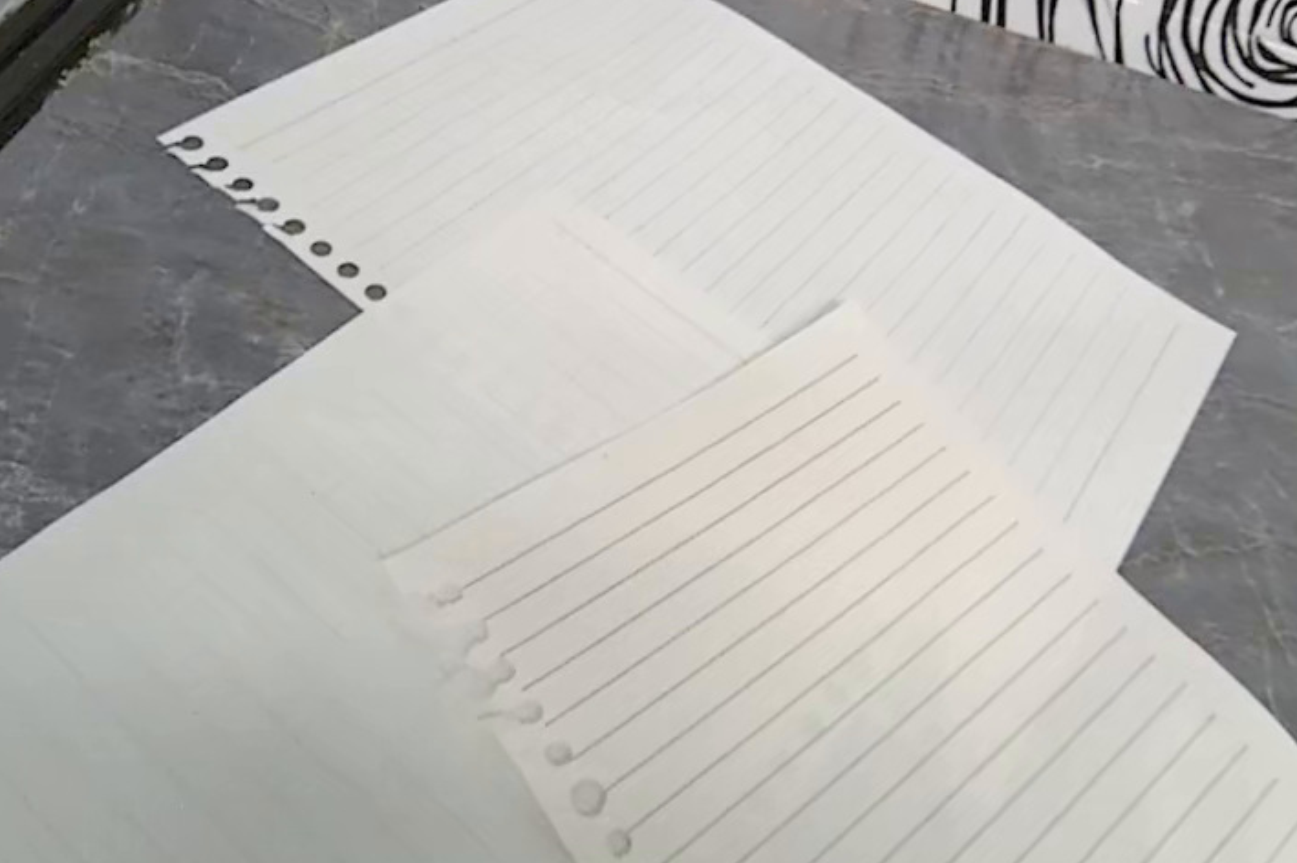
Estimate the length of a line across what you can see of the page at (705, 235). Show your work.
Physical size ~ 25.4 cm
Edges: (343, 49), (1165, 471)
Size in pixels = sqrt((1165 - 343)**2 + (471 - 49)**2) = 924 px
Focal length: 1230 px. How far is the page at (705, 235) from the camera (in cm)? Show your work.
Depth = focal length * physical size / size in pixels = 1230 * 25.4 / 924 = 33.8 cm
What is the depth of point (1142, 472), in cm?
31.3
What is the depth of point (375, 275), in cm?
30.4
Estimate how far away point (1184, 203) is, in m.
0.405
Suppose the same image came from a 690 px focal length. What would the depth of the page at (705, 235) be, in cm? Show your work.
Depth = focal length * physical size / size in pixels = 690 * 25.4 / 924 = 19.0 cm
